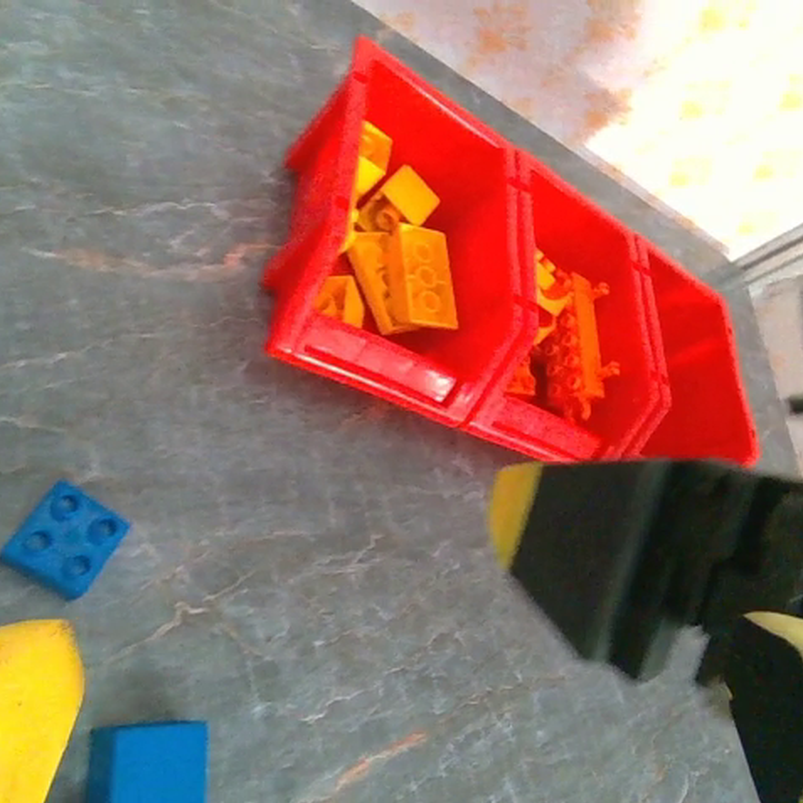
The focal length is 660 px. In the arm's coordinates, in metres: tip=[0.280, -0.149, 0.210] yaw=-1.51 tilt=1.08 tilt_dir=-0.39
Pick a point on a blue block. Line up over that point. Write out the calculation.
Blue block: at (71, 534)
Spot straight below the gripper: (52, 704)
Offset right in the image: about -0.010 m (measured in the arm's xy plane; from this camera angle, the point appears right of the landing spot)
Offset up in the image: about 0.056 m
Image right, in the arm's axes = (cos(yaw), sin(yaw)) = (cos(-1.51), sin(-1.51)) = (0.061, -0.998)
Image up, in the arm's axes = (-sin(yaw), cos(yaw)) = (0.998, 0.061)
Move = offset right * image right + offset up * image up = -0.010 * (0.061, -0.998) + 0.056 * (0.998, 0.061) = (0.055, 0.013) m
New position = tip + move = (0.280, -0.149) + (0.055, 0.013) = (0.335, -0.136) m
Length of the move = sqrt(0.055^2 + 0.013^2) = 0.057 m
Lined up before moving (within 0.02 m)? 0.057 >= 0.02, so no
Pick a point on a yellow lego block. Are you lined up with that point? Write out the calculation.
Yellow lego block: at (420, 273)
Spot straight below the gripper: (52, 704)
Offset right in the image: about 0.139 m
Offset up in the image: about 0.227 m
Image right, in the arm's axes = (cos(yaw), sin(yaw)) = (cos(-1.51), sin(-1.51)) = (0.061, -0.998)
Image up, in the arm's axes = (-sin(yaw), cos(yaw)) = (0.998, 0.061)
Move = offset right * image right + offset up * image up = 0.139 * (0.061, -0.998) + 0.227 * (0.998, 0.061) = (0.235, -0.125) m
New position = tip + move = (0.280, -0.149) + (0.235, -0.125) = (0.515, -0.274) m
Length of the move = sqrt(0.235^2 + (-0.125)^2) = 0.266 m
Lined up (within 0.02 m)? 0.266 >= 0.02, so no
